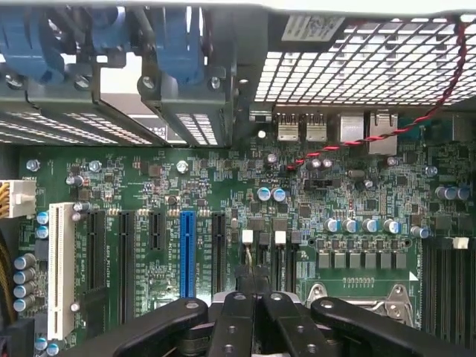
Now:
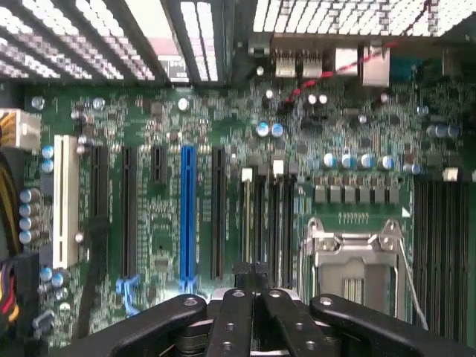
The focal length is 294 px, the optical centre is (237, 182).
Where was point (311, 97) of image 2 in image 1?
[315, 160]
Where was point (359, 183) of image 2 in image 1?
[364, 246]
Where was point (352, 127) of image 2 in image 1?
[357, 188]
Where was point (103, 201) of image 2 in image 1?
[99, 267]
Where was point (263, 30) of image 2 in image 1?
[265, 100]
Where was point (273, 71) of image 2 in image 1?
[275, 132]
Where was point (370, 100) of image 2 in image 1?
[376, 160]
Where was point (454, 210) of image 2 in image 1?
[465, 274]
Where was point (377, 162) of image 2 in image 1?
[383, 225]
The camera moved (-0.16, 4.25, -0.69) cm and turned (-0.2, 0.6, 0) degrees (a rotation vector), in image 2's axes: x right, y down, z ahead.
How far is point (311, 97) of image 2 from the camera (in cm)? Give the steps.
Same point in image 1: (315, 160)
Lens distortion: small
Without the rotation = (315, 160) rotated by (0.2, -0.6, 0) degrees = (312, 159)
Disparity in y = 159 - 97 = 62 px
Pixels from centre = 159 - 182 = -23 px
Depth = (focal length * move down - pixels from centre * move ahead) / disparity = (294 * 4.25 - (-23) * (-0.69)) / 62 = (1249.5 - 15.87) / 62 = 1233.63 / 62 = 19.9 cm
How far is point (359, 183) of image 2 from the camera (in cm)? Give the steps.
Same point in image 1: (364, 246)
Lens distortion: small
Without the rotation = (364, 246) rotated by (0.2, -0.6, 0) degrees = (360, 245)
Disparity in y = 245 - 183 = 62 px
Pixels from centre = 245 - 182 = 63 px
Depth = (focal length * move down - pixels from centre * move ahead) / disparity = (294 * 4.25 - 63 * (-0.69)) / 62 = (1249.5 - (-43.47)) / 62 = 1292.97 / 62 = 20.9 cm
